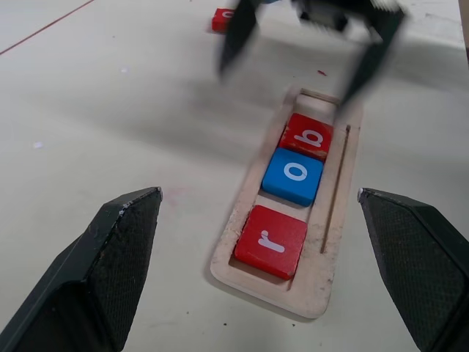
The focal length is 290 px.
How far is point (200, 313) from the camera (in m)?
0.131
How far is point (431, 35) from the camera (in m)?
0.316
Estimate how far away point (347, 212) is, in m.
0.167
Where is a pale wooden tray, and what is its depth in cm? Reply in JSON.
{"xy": [303, 295], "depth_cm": 13.5}
